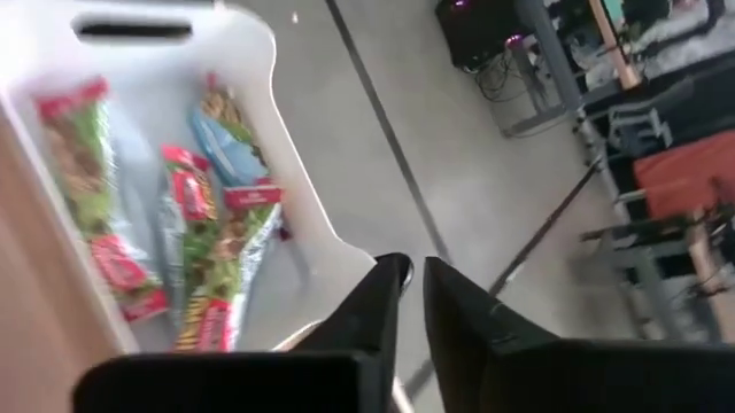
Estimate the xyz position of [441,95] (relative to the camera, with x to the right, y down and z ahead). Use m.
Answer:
(0.412, -0.657, 2.163)

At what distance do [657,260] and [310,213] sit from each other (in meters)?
3.28

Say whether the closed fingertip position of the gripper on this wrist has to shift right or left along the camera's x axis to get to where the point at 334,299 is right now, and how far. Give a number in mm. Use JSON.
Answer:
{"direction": "left", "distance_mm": 35}

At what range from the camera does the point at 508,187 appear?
2454mm

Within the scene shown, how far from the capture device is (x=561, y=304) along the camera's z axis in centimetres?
255.1

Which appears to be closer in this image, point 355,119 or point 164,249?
point 164,249

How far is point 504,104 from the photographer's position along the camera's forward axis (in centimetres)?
268.7

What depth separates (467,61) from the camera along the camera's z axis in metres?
2.38

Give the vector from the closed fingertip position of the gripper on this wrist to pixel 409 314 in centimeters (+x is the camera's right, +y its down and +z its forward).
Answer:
(14.6, 40.9, 139.5)

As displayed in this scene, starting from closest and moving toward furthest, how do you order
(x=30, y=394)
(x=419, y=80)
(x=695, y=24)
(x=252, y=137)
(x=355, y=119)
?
(x=30, y=394), (x=252, y=137), (x=355, y=119), (x=419, y=80), (x=695, y=24)

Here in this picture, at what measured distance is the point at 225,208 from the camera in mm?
234

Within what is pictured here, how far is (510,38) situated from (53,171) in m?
2.45

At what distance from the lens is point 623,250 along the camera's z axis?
2.78 metres

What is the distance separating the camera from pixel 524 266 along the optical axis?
2.32 m

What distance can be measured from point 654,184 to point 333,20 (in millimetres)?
3622

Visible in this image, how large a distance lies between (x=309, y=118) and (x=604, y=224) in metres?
3.50

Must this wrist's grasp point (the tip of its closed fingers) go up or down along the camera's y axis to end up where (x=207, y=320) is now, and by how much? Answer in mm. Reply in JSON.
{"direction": "down", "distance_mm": 41}

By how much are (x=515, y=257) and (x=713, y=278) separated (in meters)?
1.68

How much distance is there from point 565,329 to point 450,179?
1402 mm

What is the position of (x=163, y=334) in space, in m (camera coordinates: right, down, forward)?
(-0.119, 0.072, 0.213)

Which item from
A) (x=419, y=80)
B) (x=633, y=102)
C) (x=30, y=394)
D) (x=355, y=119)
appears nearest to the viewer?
(x=30, y=394)

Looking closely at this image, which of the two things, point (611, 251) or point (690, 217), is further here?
point (611, 251)

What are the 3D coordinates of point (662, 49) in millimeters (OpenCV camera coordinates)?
(1959, -1070, 2482)

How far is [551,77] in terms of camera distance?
2329 mm

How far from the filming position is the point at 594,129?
12.947 feet

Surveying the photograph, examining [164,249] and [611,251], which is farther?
[611,251]

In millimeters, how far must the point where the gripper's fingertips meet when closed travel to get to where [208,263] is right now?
147
